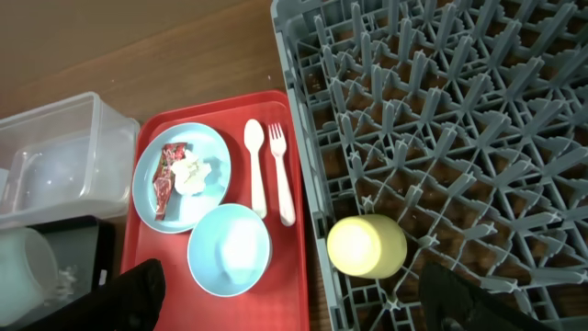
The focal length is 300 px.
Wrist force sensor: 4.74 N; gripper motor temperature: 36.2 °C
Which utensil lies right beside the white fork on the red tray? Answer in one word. Spoon
distance from fingertips to the rack at (441, 119)? I estimate 37.8 cm.
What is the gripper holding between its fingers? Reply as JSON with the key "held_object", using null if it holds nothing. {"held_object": null}
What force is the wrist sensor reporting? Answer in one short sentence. The wrist force sensor reads 4.74 N.
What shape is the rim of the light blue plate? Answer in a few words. Round, like a circle
